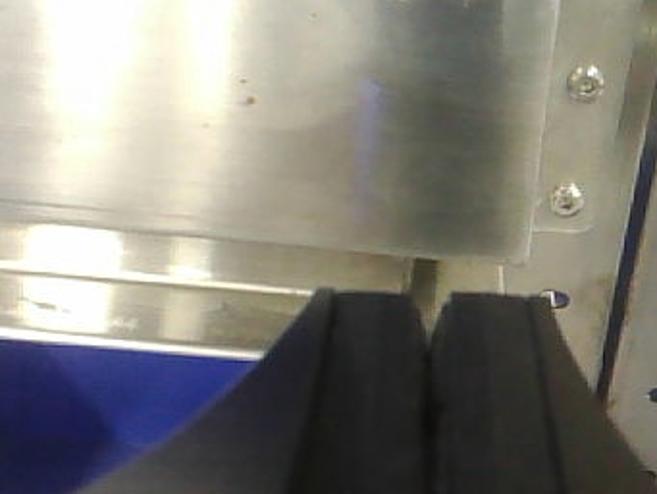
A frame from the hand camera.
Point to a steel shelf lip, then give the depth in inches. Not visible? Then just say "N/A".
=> column 164, row 82, 7.9 inches
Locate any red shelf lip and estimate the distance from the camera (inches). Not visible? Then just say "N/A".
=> N/A
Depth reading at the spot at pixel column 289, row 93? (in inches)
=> 7.8 inches
